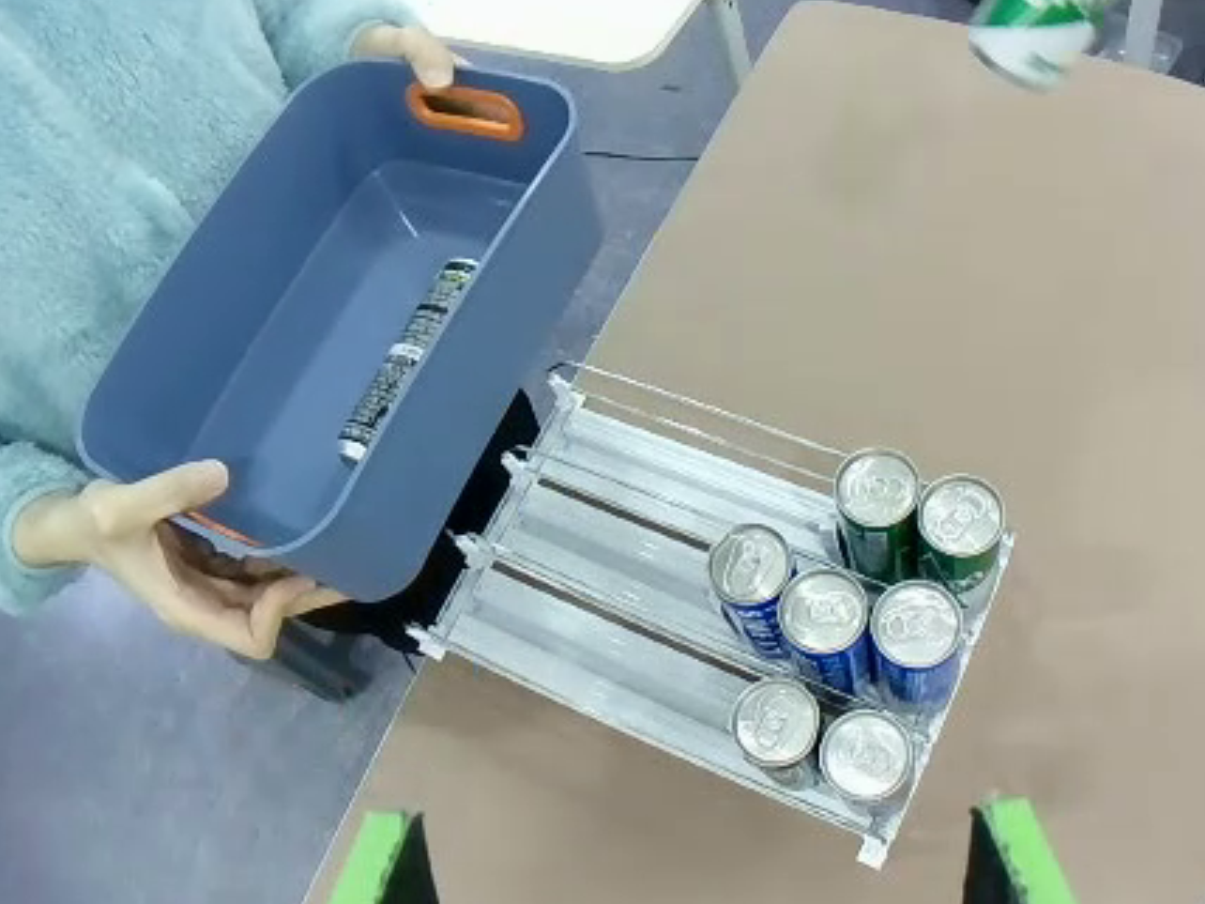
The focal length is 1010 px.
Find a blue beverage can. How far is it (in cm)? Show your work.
Location: (826, 601)
Opposite edges: (784, 634), (866, 631)
Apparent size = √((866 − 784)² + (634 − 631)²) = 82 px
Physical size ≈ 4.6 cm
Distance from the camera = focal length × physical size / apparent size = 1010 × 4.6 / 82 = 56.7 cm
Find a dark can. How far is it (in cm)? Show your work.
Location: (750, 559)
Opposite edges: (714, 586), (781, 593)
Apparent size = √((781 − 714)² + (593 − 586)²) = 67 px
Physical size ≈ 4.0 cm
Distance from the camera = focal length × physical size / apparent size = 1010 × 4.0 / 67 = 60.3 cm
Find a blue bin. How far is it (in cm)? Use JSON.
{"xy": [381, 178], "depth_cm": 64.4}
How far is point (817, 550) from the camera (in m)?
0.729
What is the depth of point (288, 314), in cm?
61.3
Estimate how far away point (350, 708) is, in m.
1.734
